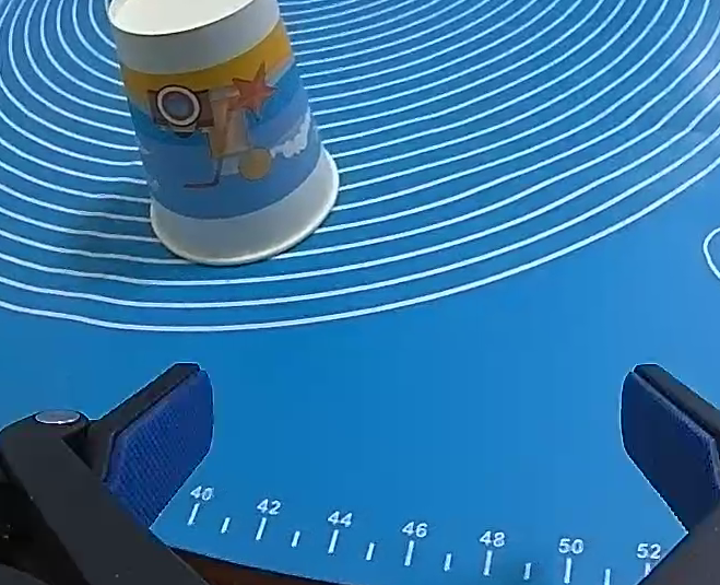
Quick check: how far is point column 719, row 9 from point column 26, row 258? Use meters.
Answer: 0.320 m.
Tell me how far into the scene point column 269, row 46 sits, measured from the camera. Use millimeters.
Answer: 232 mm.
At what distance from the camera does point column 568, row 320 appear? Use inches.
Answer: 9.3 in.
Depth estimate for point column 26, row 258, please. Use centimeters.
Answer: 28.7 cm.
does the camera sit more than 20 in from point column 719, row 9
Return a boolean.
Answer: False
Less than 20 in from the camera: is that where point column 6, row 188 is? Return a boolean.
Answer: True
